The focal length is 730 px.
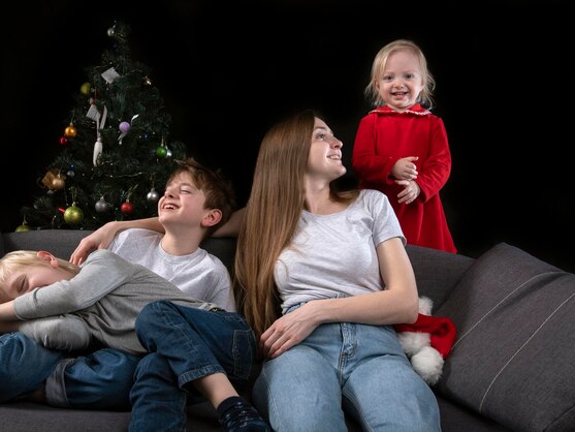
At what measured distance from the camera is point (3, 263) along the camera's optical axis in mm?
2236

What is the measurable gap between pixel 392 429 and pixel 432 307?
0.82 metres

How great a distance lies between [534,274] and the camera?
2352mm

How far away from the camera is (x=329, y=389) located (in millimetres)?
1948

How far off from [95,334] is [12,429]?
41 centimetres

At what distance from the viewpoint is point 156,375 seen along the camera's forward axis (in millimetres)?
1872

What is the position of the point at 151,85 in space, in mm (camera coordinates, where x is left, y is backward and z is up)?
(701, -3735, 671)

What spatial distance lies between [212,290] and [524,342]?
1047mm

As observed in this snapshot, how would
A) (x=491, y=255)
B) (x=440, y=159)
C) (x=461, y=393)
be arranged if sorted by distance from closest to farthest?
(x=461, y=393), (x=491, y=255), (x=440, y=159)

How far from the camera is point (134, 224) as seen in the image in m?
2.70

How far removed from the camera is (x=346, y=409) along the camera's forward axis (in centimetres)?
203

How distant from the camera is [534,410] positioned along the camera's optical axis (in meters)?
1.88

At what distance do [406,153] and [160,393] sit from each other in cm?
175

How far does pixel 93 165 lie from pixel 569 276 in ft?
7.65

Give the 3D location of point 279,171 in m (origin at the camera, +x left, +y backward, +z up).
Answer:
(0.03, -2.51, 0.15)

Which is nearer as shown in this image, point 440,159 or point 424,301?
point 424,301

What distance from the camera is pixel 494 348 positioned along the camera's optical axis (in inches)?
84.4

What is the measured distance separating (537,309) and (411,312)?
0.37m

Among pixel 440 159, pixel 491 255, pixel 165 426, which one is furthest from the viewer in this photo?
pixel 440 159

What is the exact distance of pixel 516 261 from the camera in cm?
246

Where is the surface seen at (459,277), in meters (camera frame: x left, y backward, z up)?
(-0.63, -2.66, -0.22)

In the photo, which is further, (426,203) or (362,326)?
(426,203)
